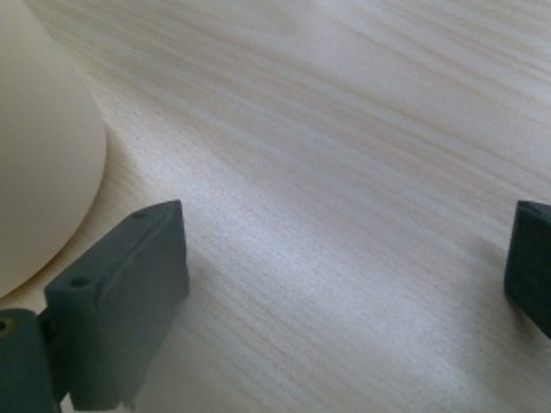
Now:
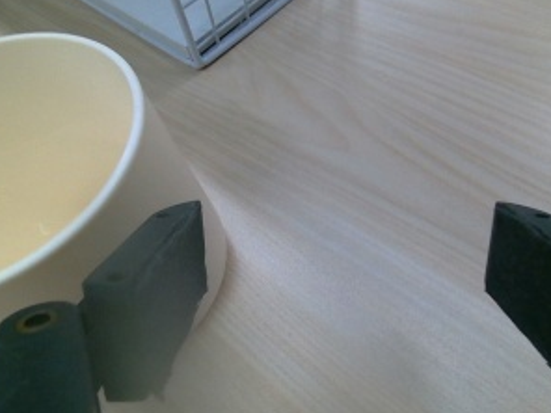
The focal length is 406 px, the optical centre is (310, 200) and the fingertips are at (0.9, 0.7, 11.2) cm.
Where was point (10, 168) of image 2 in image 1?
out of view
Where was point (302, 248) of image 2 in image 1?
[226, 153]
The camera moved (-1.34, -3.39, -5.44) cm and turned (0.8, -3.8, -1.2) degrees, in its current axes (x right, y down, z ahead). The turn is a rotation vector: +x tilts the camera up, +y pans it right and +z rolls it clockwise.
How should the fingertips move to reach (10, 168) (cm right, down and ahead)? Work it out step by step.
Same point in image 1: out of view, so can't triangulate
Depth ~ 14.6 cm
Right of the camera = (x - centre x) * depth / focal length = (10 - 310) * 14.6 / 406 = -10.8 cm
Down from the camera = (y - centre y) * depth / focal length = (168 - 200) * 14.6 / 406 = -1.2 cm
From the fingertips = (right, down, depth) - fingertips = (-10.8, -1.2, 14.6) - (0.9, 0.7, 11.2) = (-11.7, -1.9, 3.4) cm
Would closing now pinch that exact spot? no
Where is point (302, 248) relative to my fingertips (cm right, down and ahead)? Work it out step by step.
Same point in image 1: (226, 153)
Lens distortion: small
Without the rotation = (226, 153) rotated by (-0.8, 3.8, 1.2) degrees = (255, 158)
Shift in y = 158 - 248 = -90 px
Pixels from centre = 158 - 200 = -42 px
Depth = (focal length * move down - pixels from centre * move ahead) / shift = (406 * (-3.39) - (-42) * (-5.44)) / (-90) = (-1376.34 - 228.48) / (-90) = -1604.82 / (-90) = 17.8 cm
Right of the camera = (x - centre x) * depth / focal length = (302 - 310) * 17.8 / 406 = -0.4 cm
Down from the camera = (y - centre y) * depth / focal length = (248 - 200) * 17.8 / 406 = 2.1 cm
From the fingertips = (right, down, depth) - fingertips = (-0.4, 2.1, 17.8) - (0.9, 0.7, 11.2) = (-1.3, 1.4, 6.6) cm
Would closing now pinch that exact spot? no
